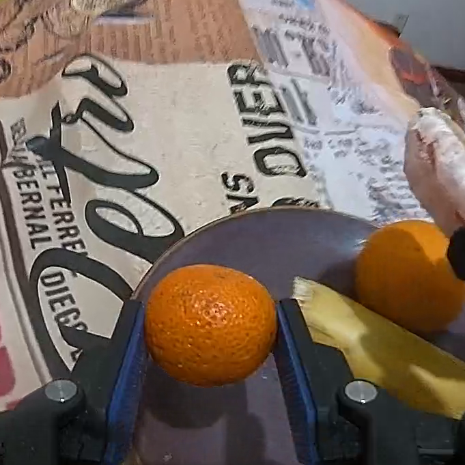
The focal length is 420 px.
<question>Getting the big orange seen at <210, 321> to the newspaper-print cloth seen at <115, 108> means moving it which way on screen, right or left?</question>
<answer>left</answer>
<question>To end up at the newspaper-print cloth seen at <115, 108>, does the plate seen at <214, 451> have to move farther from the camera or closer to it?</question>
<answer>farther</answer>
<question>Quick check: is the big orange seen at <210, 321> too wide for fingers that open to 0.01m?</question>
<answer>yep</answer>
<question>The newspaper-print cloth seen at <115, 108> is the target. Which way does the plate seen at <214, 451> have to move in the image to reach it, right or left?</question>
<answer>left</answer>
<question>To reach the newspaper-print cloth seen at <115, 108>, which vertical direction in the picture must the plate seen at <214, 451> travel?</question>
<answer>up</answer>
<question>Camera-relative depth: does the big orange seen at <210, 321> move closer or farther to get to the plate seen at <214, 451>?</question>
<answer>farther</answer>
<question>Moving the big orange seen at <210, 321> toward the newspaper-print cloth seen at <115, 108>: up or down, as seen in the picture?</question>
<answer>up</answer>
